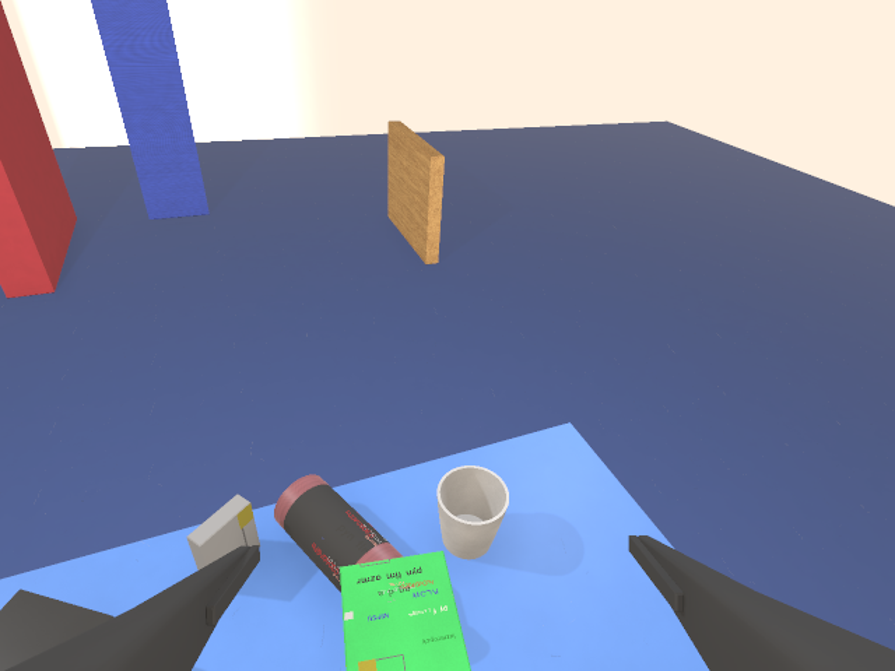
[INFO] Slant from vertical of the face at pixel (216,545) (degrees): 0
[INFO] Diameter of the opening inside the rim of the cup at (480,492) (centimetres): 5.6
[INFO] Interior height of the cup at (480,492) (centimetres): 5.6
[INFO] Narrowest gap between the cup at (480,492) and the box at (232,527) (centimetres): 15.0
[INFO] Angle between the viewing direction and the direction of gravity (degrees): 55
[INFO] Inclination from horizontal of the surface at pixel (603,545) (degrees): 0
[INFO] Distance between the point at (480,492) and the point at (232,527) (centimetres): 20.8
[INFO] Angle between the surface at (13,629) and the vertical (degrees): 90
